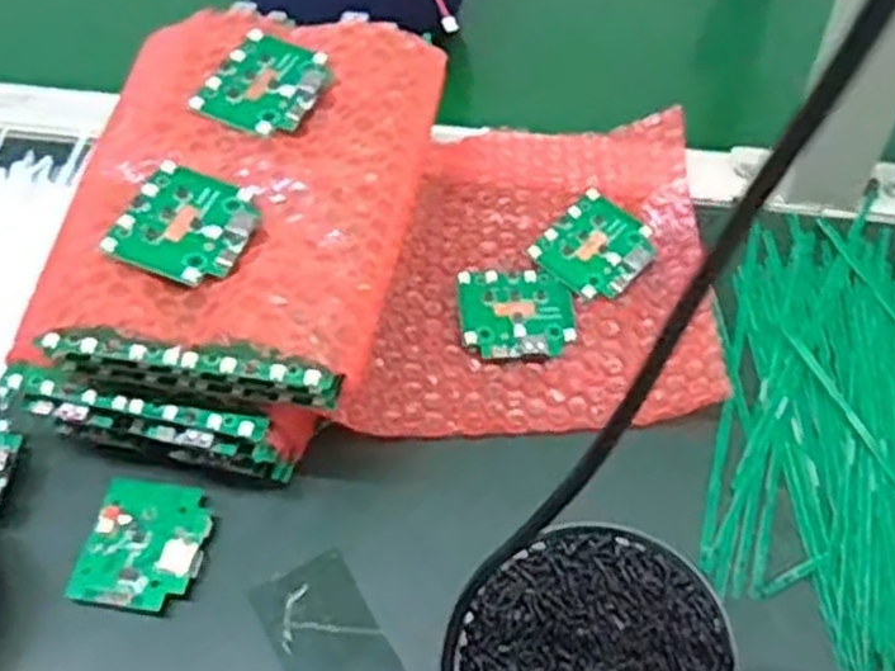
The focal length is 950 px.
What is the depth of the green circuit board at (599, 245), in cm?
51.5
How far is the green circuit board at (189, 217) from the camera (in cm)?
41.2
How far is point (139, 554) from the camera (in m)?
0.43
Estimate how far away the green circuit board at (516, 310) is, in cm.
49.5
